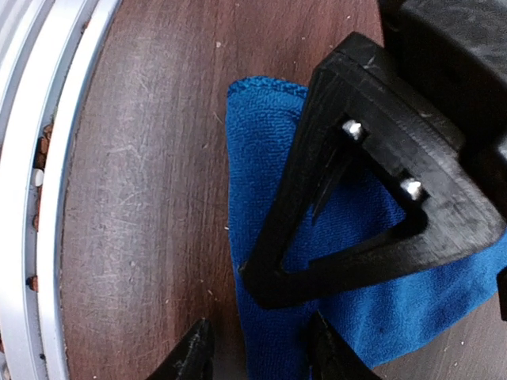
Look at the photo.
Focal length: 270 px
Direction check: does moving the royal blue towel near x=372, y=317 to the metal rail near x=32, y=118 mean going left or right in the image? left
I need the gripper to get away from the metal rail near x=32, y=118. In the image, should it go down or up? down
In the picture, does the path from the royal blue towel near x=372, y=317 to the metal rail near x=32, y=118 go down or up? up
